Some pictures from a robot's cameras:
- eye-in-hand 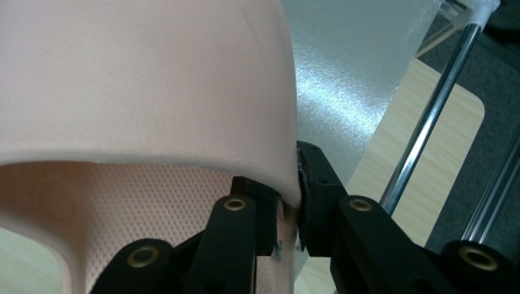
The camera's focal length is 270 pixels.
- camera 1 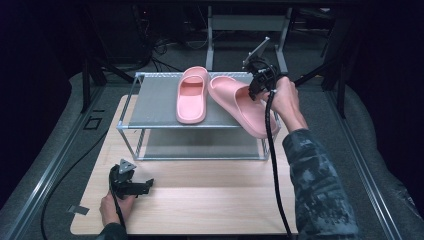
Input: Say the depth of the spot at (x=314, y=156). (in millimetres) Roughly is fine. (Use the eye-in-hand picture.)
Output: 98 mm
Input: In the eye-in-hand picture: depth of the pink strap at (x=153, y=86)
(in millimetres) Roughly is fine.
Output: 63 mm
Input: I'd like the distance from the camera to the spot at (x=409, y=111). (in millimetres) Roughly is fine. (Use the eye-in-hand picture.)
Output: 365 mm
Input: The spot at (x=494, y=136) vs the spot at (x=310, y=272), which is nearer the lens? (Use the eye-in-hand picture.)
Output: the spot at (x=310, y=272)
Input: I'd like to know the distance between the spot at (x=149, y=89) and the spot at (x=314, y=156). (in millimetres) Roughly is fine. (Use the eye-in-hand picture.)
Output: 61 mm
